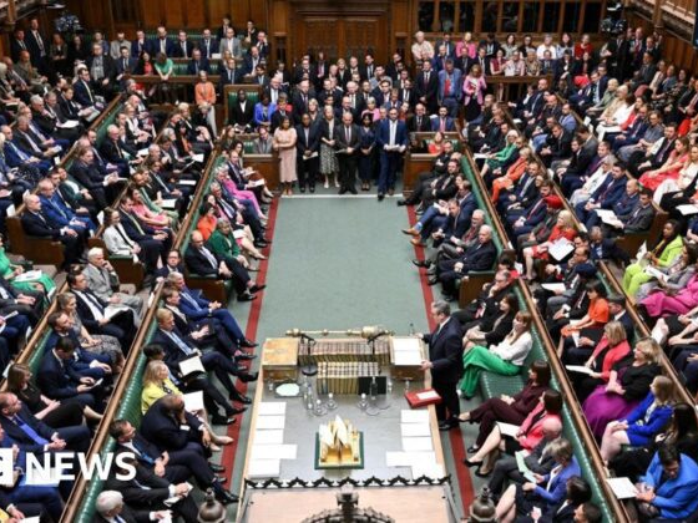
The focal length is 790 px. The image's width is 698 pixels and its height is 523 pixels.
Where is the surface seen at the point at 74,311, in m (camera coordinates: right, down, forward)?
(-2.56, 0.47, 7.30)

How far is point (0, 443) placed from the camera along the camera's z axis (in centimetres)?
566

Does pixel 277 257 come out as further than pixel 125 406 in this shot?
Yes

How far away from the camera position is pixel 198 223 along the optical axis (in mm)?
9771

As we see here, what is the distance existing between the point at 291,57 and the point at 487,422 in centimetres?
1264

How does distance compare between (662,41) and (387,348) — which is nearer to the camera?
(387,348)

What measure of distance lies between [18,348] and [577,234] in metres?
6.19

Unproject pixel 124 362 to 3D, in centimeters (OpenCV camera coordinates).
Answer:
(-208, 94, 726)

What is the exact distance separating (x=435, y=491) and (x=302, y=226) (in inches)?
263

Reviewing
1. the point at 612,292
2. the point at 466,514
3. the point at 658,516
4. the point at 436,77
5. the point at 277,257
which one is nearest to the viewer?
the point at 658,516

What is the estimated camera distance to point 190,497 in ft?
19.9

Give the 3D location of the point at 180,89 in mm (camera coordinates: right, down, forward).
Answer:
(-3399, -3473, 15799)

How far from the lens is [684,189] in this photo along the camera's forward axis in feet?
33.4

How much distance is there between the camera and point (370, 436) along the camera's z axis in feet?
21.5

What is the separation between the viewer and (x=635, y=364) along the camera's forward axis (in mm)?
6625

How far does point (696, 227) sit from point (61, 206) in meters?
7.70

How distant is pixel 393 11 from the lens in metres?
17.3

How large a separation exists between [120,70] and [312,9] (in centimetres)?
440

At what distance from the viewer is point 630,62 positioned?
51.7 feet

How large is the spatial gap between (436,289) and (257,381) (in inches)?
129

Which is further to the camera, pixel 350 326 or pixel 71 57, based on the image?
pixel 71 57

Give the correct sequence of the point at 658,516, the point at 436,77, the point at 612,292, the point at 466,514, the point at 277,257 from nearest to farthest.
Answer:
the point at 658,516
the point at 466,514
the point at 612,292
the point at 277,257
the point at 436,77

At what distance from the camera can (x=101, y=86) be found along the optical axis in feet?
50.6
